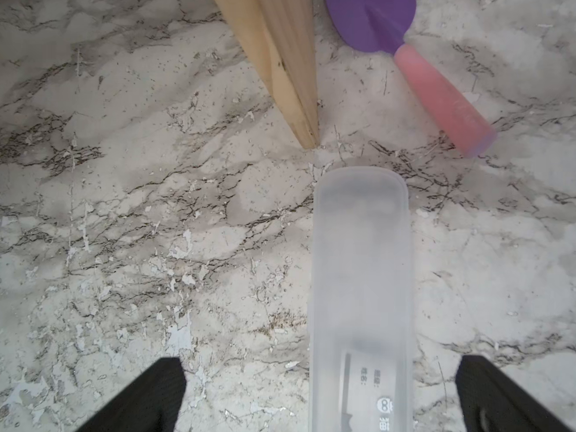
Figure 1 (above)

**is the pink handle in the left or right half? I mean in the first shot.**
right

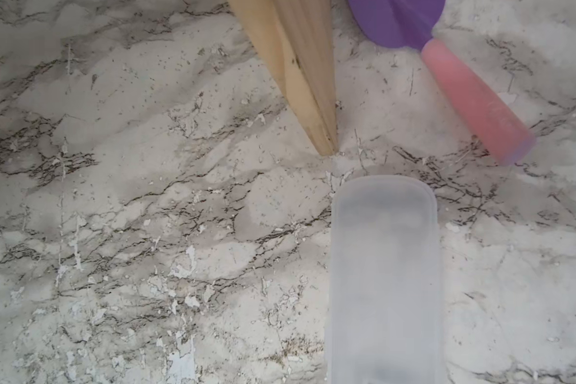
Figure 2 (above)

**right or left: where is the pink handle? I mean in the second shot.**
right

